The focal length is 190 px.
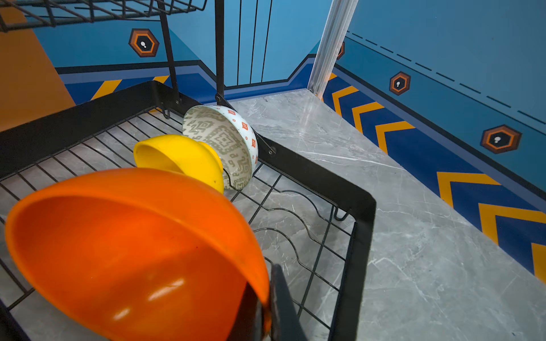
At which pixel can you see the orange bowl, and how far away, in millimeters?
(132, 251), 117 millimeters

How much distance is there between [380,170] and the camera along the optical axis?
15.36 inches

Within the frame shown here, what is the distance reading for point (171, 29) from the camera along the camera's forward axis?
0.353 m

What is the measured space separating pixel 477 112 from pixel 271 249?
0.433m

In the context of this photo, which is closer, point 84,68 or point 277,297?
point 277,297

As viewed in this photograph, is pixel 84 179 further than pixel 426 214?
No

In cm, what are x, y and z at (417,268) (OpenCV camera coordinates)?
(21.0, 13.3, 26.6)

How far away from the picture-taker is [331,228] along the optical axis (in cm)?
28.8

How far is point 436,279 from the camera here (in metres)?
0.261

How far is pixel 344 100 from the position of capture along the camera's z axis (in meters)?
0.566

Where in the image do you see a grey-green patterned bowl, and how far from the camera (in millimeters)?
[221, 141], 306 millimeters

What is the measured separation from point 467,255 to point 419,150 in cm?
22.1

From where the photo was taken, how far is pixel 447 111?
38.0cm

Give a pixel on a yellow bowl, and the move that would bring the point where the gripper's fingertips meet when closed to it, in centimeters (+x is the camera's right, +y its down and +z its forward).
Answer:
(177, 159), offset (-8.3, -5.7, 8.0)

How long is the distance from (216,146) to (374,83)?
0.428 m

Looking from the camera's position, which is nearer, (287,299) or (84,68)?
(287,299)

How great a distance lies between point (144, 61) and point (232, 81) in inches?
7.44

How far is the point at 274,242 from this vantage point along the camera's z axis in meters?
0.259

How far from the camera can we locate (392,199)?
0.344m

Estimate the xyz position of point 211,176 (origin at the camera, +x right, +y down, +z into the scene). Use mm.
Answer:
(-57, 9, 194)
